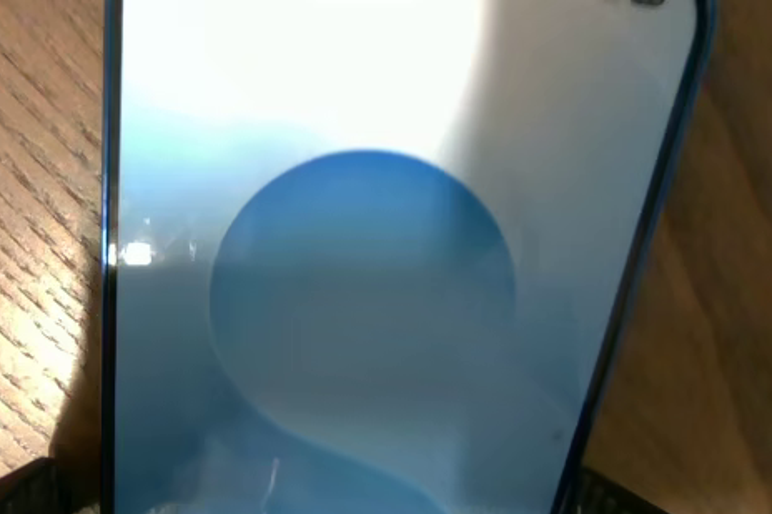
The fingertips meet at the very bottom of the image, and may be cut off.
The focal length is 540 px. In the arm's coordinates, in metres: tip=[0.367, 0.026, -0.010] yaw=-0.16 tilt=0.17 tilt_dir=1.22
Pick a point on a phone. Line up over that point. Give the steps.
Phone: at (390, 158)
Where the gripper would land: (309, 491)
Gap right in the picture ~ 0.011 m
Gap up in the picture ~ 0.056 m
Picture right, in the arm's axes = (cos(yaw), sin(yaw)) = (cos(-0.16), sin(-0.16)) = (0.987, -0.159)
Picture up, in the arm's axes = (-sin(yaw), cos(yaw)) = (0.159, 0.987)
Move = gap right * picture right + gap up * picture up = 0.011 * (0.987, -0.159) + 0.056 * (0.159, 0.987) = (0.020, 0.054) m
Target = tip + move = (0.367, 0.026) + (0.020, 0.054) = (0.387, 0.080) m
Distance to move = sqrt(0.020**2 + 0.054**2) = 0.058 m
Lined up already (within 0.02 m)? 0.058 >= 0.02, so no
